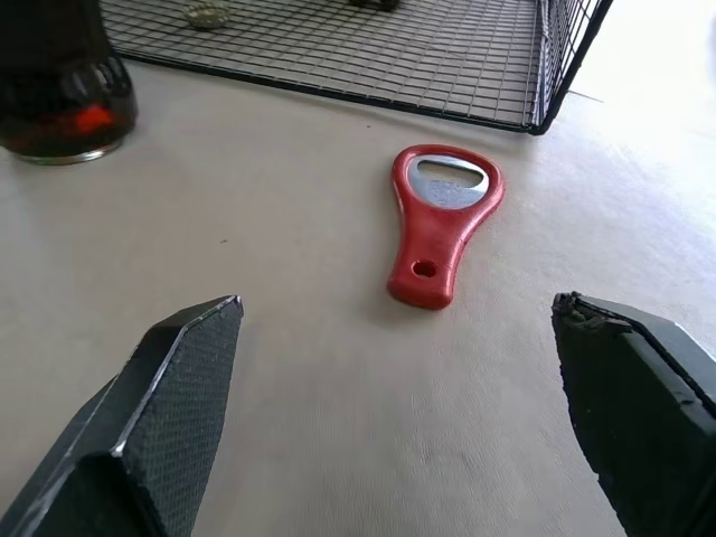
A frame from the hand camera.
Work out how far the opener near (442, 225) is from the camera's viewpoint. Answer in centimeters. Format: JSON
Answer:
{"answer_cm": 15.4}
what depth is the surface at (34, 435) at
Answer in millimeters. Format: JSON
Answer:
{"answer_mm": 99}
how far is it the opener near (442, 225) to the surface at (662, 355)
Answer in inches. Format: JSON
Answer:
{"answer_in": 3.6}
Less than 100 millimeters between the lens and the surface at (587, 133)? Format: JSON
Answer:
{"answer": false}
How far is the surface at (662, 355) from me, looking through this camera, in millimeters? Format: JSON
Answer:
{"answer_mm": 68}
